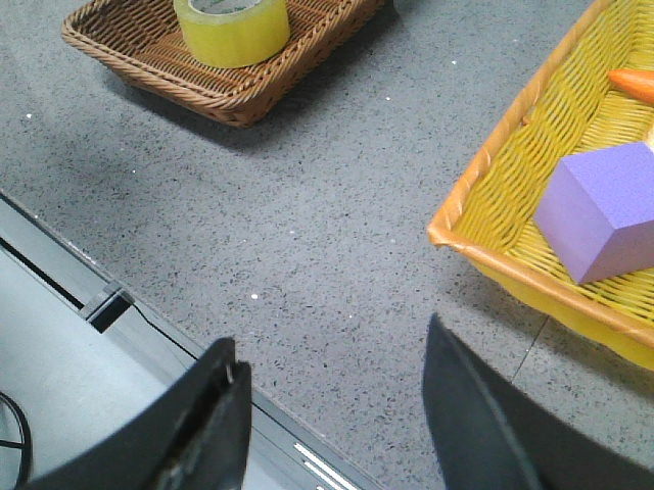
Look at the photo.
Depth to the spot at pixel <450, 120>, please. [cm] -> about 46.3 centimeters
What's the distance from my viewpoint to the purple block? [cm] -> about 29.2 centimeters
